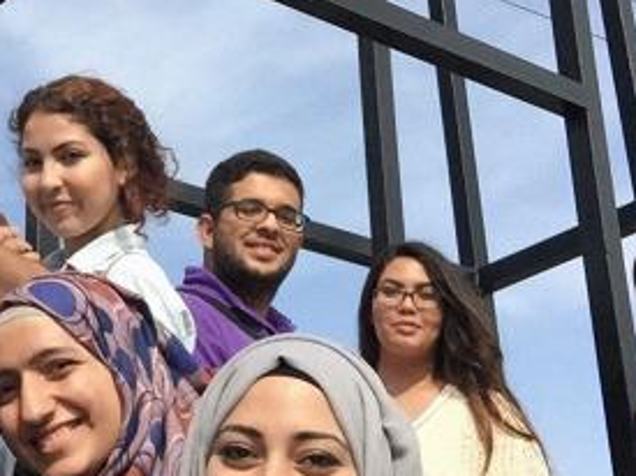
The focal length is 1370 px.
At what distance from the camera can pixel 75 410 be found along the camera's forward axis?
6.71 feet

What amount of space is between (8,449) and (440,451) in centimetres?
100

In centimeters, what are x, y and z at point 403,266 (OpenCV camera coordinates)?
(19, 6, 318)

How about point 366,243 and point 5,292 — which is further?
point 366,243

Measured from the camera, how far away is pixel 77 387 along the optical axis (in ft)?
6.70

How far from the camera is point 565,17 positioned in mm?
3103

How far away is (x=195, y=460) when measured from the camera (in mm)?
2121

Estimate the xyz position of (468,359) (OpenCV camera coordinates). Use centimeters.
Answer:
(32, 27, 309)

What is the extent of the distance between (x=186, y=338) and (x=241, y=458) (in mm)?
304

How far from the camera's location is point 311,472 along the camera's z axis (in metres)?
2.12

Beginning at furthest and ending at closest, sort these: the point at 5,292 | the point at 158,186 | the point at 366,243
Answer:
the point at 366,243
the point at 158,186
the point at 5,292

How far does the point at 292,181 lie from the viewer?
2.96m

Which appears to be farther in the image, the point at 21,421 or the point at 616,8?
the point at 616,8

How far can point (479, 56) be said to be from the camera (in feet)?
9.10

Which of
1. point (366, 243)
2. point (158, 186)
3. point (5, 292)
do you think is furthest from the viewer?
point (366, 243)

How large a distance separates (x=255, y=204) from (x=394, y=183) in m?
0.67

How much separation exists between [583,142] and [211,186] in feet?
2.59

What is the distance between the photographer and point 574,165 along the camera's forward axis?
299 centimetres

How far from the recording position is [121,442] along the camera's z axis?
82.9 inches

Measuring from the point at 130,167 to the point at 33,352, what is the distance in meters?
0.57

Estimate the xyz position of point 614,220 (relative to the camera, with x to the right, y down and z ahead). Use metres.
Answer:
(0.61, -0.04, 2.95)

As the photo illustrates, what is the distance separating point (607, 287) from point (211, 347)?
0.87m
